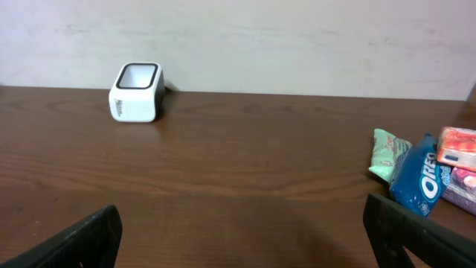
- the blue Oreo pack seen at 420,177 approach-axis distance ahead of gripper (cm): 17.6
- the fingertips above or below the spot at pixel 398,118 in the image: below
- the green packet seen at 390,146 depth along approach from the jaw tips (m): 0.259
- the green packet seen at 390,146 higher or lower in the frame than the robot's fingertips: higher
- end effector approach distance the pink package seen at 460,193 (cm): 17.1
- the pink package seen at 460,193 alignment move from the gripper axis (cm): 27.9 to the right; 12.1 down
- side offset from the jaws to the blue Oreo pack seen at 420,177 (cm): 22.7 to the right
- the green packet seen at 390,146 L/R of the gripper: right
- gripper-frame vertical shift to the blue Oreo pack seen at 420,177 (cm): 10.2 down
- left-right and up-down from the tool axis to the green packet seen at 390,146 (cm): 23.8 to the right; 10.1 down
